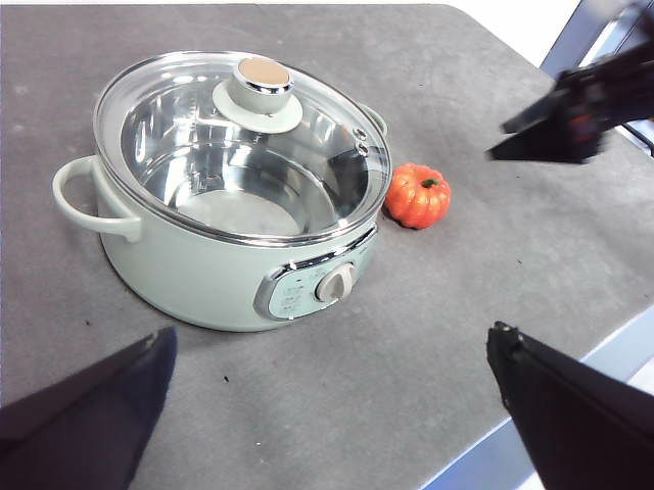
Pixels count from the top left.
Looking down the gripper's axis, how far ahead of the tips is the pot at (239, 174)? 0.390 meters in the pointing direction.
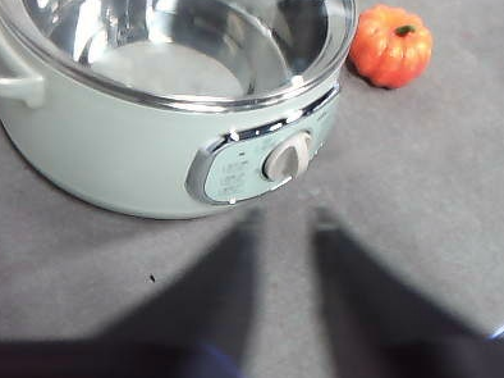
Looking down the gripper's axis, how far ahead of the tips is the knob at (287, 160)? 0.225 meters in the pointing direction.
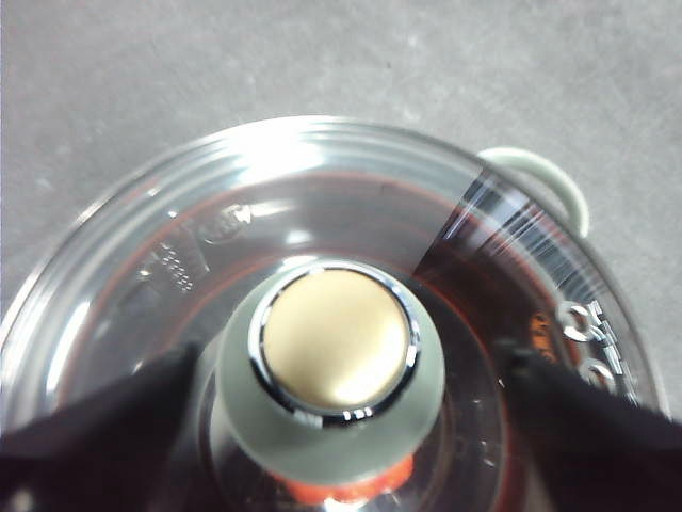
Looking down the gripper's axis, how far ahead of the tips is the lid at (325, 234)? 0.119 meters in the pointing direction.
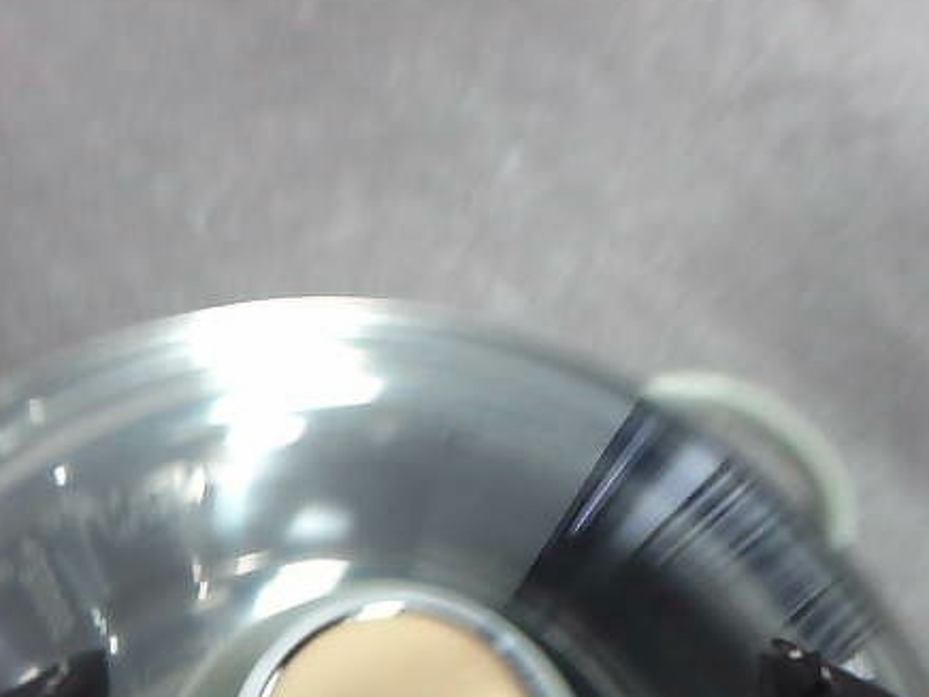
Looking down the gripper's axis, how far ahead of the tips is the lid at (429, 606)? 0.018 meters in the pointing direction.
